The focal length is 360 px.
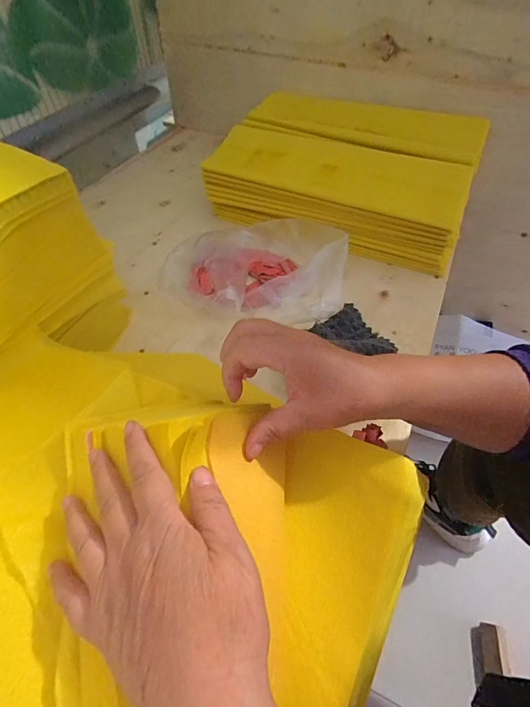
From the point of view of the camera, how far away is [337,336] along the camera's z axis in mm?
440

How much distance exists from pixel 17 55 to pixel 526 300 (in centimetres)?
98.5

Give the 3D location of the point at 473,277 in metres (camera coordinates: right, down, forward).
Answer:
(0.448, -0.163, 0.779)

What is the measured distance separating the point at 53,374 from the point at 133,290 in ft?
0.71

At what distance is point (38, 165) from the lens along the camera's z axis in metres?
0.29

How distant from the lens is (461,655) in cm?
59.6

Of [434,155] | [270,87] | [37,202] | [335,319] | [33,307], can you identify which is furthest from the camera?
[270,87]

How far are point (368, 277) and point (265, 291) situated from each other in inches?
6.16

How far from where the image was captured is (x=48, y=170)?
0.29 meters

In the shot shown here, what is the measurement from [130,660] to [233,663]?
0.05 metres

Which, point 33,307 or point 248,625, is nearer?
point 248,625

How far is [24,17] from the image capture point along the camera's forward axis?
1.615 feet

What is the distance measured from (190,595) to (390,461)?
174 mm

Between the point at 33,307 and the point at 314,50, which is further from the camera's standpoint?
the point at 314,50

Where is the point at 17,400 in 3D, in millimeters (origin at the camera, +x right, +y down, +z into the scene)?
(-205, 39, 301)

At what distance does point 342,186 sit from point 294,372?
36.7cm

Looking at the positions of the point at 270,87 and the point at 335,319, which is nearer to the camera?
the point at 335,319

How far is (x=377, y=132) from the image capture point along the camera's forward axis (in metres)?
0.56

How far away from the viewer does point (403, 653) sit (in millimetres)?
615

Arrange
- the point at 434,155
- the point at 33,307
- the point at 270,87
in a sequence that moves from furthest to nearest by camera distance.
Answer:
the point at 270,87 → the point at 434,155 → the point at 33,307

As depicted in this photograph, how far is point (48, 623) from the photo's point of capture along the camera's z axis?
0.695 feet

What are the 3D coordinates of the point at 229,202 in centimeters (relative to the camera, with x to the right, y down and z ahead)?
(-5.4, -23.0, 55.4)

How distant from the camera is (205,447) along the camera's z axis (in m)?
0.23
